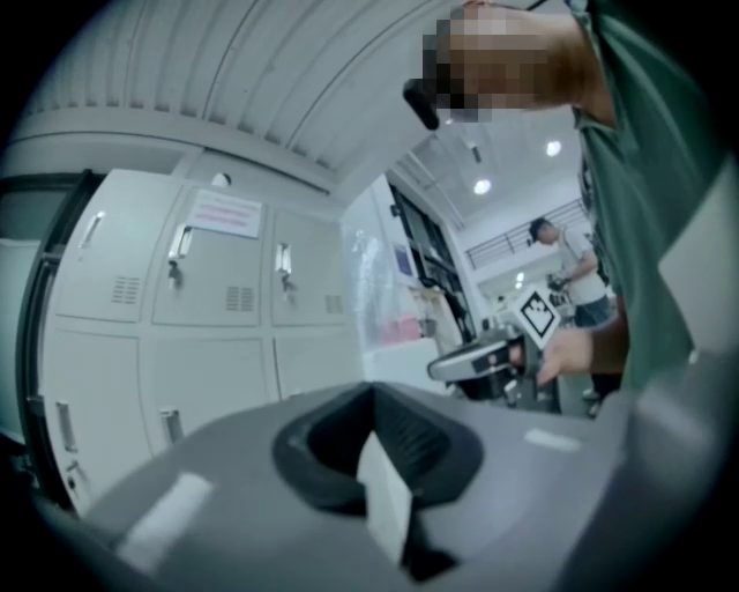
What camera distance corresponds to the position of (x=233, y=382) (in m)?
0.310

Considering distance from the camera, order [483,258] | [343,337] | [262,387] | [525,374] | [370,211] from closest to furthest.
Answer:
[525,374] < [262,387] < [343,337] < [370,211] < [483,258]

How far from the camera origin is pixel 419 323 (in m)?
1.281

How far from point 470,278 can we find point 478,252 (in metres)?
1.398

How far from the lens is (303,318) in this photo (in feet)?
1.618

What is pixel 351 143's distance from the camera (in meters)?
1.215

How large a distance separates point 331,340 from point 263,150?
1506 mm

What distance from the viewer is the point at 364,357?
1.945ft

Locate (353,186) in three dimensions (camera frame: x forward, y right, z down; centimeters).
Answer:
(142.3, -15.5, -102.2)

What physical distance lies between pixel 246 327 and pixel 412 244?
126.43 inches

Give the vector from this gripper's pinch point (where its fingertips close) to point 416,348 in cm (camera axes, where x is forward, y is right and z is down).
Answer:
(66.2, 20.3, 18.0)

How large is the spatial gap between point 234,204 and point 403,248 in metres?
1.994

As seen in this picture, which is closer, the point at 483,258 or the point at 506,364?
the point at 506,364

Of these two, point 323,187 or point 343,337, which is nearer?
point 343,337

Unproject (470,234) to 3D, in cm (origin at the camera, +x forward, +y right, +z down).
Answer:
(600.6, 389.5, -250.8)

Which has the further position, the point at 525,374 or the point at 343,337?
the point at 343,337

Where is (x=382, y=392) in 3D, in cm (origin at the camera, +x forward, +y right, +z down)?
(9.5, 0.7, 5.6)

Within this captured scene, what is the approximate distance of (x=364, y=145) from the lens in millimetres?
1176

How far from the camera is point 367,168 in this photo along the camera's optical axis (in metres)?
1.253

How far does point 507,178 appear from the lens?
445.9 cm

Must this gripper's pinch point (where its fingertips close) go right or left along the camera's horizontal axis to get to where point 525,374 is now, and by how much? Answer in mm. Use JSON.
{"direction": "right", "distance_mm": 198}

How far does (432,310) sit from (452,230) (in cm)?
564.5

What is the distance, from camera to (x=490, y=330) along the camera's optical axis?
0.797 feet

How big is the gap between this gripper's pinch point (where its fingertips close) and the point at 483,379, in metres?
0.203

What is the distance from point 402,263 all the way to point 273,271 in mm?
1722

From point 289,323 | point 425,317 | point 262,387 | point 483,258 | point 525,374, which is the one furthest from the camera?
point 483,258

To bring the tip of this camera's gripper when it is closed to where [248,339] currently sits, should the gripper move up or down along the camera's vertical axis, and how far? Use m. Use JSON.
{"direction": "down", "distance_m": 0.048}
